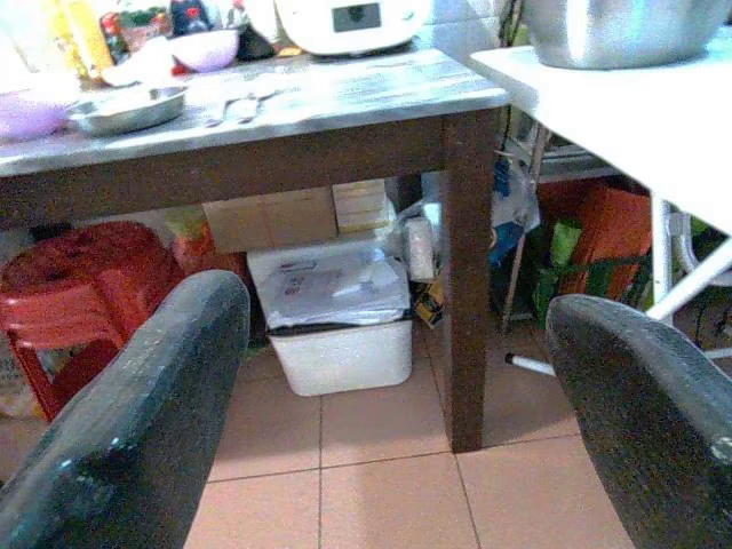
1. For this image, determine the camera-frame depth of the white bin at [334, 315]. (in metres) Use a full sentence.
Looking through the camera, the white bin at [334, 315] is about 0.962 metres away.
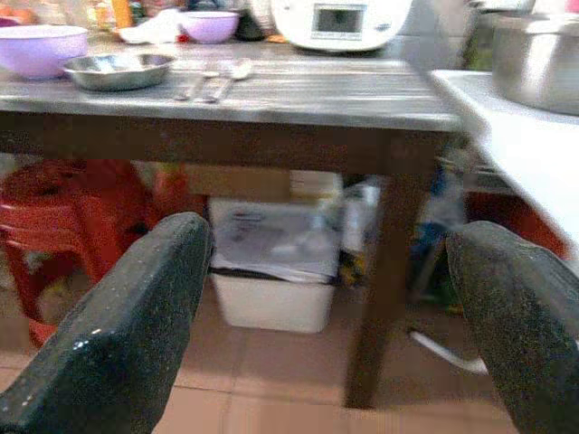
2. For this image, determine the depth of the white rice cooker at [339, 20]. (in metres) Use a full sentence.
Looking through the camera, the white rice cooker at [339, 20] is about 0.757 metres away.
